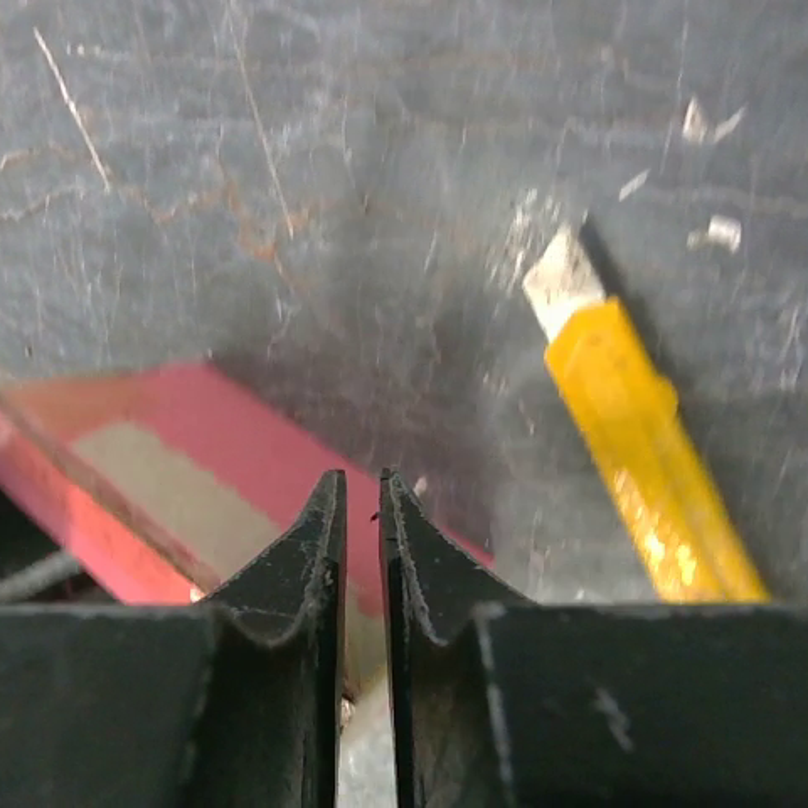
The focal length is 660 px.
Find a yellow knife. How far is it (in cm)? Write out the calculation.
Pixel: (620, 403)
Edge pixels: (589, 449), (677, 406)
Span in pixels = √((677 − 589)² + (449 − 406)²) = 98 px
Real span ≈ 2.3 cm
Depth = focal length × real span / span in pixels = 660 × 2.3 / 98 = 15.5 cm
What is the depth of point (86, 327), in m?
0.273
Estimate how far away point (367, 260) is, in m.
0.197
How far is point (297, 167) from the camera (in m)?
0.202
